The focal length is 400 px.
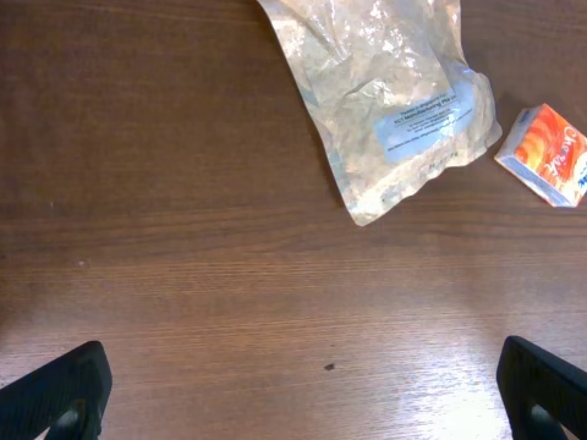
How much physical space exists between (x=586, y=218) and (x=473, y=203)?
11.3 cm

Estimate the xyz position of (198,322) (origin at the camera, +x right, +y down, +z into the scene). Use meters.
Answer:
(-0.072, 0.078, 0.306)

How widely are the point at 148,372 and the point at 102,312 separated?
0.187ft

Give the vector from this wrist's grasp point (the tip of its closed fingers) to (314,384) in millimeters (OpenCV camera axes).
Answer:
(15, 100, 226)

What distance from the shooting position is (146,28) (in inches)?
11.27

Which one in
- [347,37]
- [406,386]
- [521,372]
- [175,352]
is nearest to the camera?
[521,372]

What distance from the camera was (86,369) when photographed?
87 millimetres

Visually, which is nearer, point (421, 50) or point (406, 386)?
point (421, 50)

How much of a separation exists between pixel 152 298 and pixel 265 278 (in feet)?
0.28

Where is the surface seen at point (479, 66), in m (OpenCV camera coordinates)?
(0.155, -0.127, 0.322)

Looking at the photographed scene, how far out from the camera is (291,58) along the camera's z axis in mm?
288

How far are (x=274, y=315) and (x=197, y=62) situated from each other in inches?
7.85

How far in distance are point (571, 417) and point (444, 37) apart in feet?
0.94

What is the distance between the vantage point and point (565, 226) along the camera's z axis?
1.124 feet

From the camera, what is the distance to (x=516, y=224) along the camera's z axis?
13.23 inches

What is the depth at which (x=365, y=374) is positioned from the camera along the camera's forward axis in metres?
0.33

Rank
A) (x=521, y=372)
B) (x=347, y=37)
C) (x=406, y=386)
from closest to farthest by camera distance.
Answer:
(x=521, y=372)
(x=347, y=37)
(x=406, y=386)

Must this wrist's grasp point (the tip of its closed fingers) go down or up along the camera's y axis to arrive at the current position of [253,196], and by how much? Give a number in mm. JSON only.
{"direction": "up", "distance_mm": 52}

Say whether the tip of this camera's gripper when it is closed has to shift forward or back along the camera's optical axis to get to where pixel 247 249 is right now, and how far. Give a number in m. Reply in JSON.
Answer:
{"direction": "forward", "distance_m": 0.211}

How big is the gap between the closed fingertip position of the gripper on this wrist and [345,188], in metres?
0.21

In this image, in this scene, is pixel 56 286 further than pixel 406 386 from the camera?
No

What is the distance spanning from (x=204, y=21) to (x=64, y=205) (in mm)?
167

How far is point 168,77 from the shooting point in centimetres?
29.1

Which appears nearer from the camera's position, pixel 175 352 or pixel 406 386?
pixel 175 352

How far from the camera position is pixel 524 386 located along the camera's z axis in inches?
3.26

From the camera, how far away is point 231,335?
1.016ft

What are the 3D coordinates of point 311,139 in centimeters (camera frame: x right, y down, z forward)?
(1.4, -6.2, 30.7)
